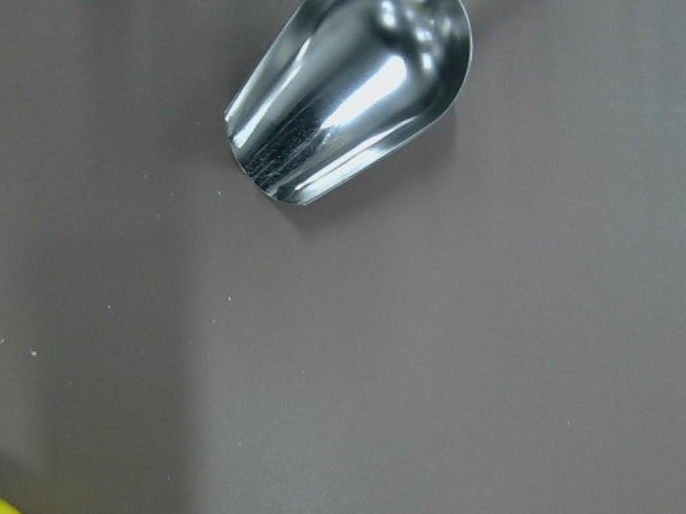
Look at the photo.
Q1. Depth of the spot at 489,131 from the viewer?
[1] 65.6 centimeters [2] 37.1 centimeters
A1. 2

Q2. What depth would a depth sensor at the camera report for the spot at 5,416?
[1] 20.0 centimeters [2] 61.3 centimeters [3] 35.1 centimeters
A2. 3

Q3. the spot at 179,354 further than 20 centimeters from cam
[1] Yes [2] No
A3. 1

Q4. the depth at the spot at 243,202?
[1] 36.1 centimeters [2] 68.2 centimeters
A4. 1

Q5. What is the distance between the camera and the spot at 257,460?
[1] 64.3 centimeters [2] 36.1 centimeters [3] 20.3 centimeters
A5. 2

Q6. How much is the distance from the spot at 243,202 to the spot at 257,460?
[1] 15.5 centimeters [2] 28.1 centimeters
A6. 1

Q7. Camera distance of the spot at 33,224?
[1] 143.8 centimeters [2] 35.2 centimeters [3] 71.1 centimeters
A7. 2

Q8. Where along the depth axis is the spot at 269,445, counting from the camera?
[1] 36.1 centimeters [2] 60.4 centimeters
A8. 1

